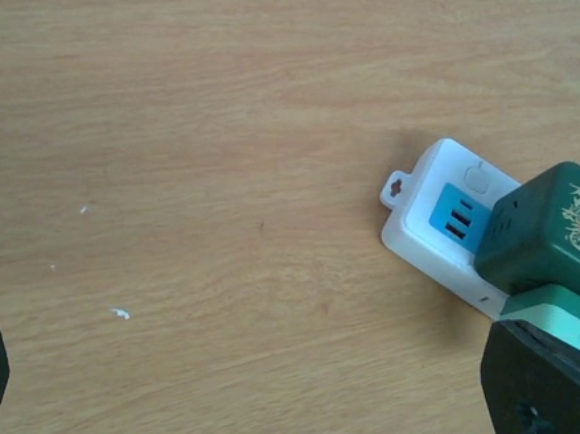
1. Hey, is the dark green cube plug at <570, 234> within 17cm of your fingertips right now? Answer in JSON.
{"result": false}
